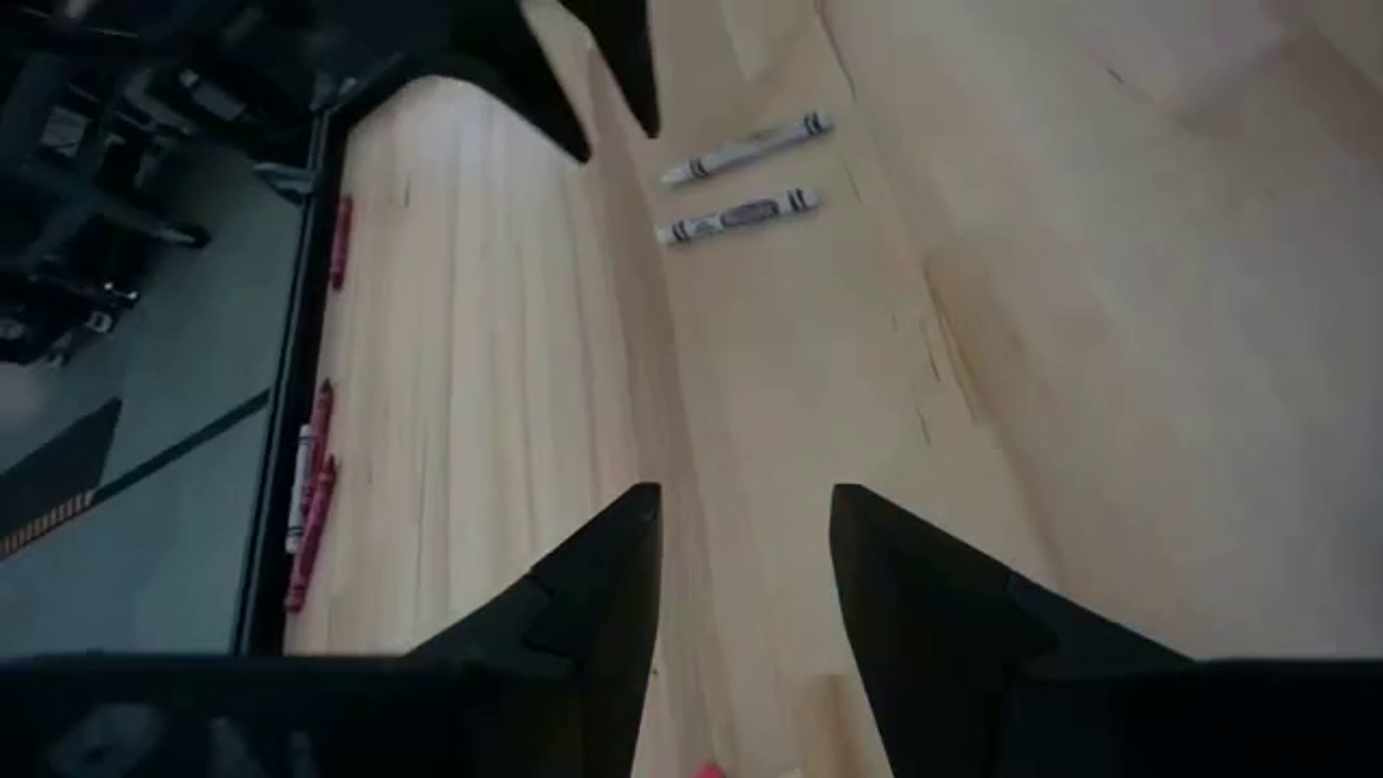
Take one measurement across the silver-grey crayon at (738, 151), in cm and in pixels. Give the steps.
Actual span ≈ 9.2 cm
Edges: (661, 180), (831, 117)
Apparent span = √((831 − 661)² + (180 − 117)²) = 181 px
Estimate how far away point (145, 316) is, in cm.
313.7
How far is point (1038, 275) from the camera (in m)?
0.244
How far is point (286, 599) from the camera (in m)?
0.393
